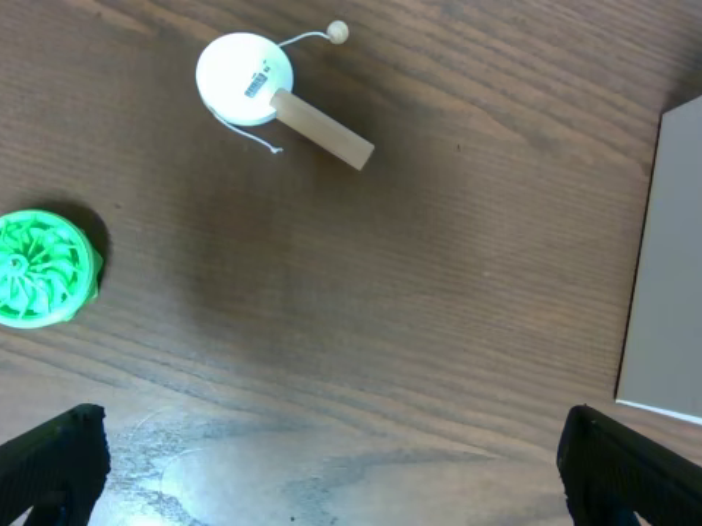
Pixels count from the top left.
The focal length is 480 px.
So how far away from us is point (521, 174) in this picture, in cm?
Roughly 28.5 cm.
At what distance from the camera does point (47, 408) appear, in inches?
8.4 in, roughly.
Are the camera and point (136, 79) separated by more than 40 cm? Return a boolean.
false
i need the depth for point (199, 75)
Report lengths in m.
Approximately 0.237 m.
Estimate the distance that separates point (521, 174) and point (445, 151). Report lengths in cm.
Best guess: 4.9 cm.
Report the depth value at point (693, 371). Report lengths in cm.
It's about 23.9 cm away.
